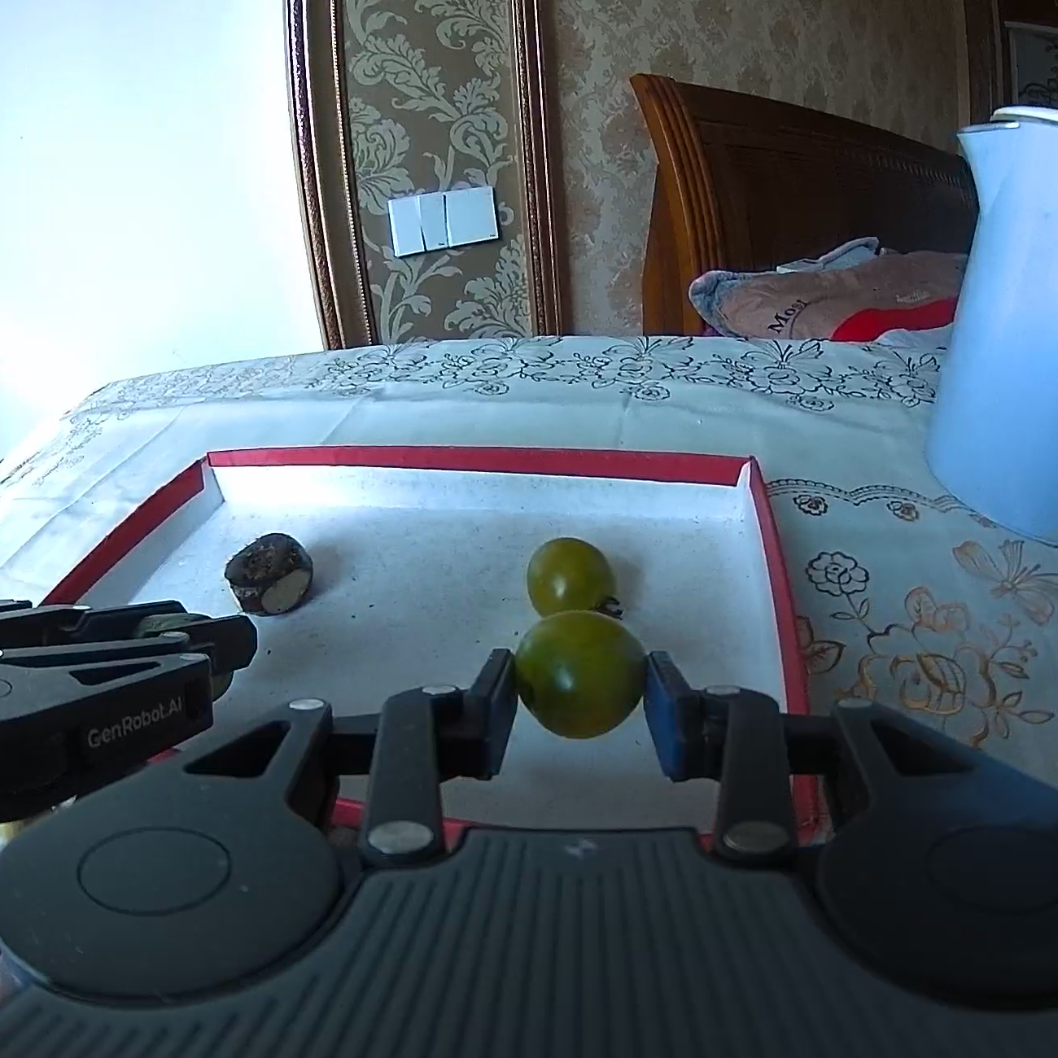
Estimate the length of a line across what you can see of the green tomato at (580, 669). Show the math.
Physical size: about 2.9 cm
Edges: (580, 610), (580, 738)
Apparent size = 738 - 610 = 128 px
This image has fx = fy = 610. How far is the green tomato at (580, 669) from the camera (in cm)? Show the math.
Depth = focal length * physical size / apparent size = 610 * 2.9 / 128 = 13.8 cm
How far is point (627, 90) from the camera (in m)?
0.955
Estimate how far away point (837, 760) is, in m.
0.078
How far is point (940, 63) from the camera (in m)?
1.507
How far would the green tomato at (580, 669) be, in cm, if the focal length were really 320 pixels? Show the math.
Depth = focal length * physical size / apparent size = 320 * 2.9 / 128 = 7.2 cm
